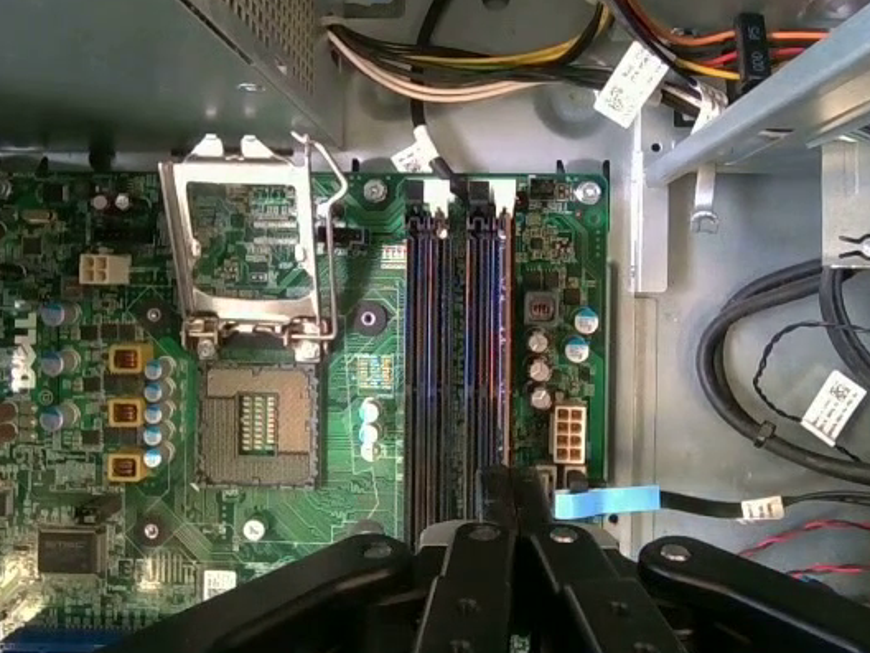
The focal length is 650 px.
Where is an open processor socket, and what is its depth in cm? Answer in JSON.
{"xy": [259, 411], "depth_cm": 22.3}
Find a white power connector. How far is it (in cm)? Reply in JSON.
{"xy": [567, 434], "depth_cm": 20.9}
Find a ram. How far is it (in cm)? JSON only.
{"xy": [490, 328], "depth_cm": 21.5}
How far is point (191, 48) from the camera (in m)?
0.13
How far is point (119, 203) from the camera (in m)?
0.21
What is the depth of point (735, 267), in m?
0.23
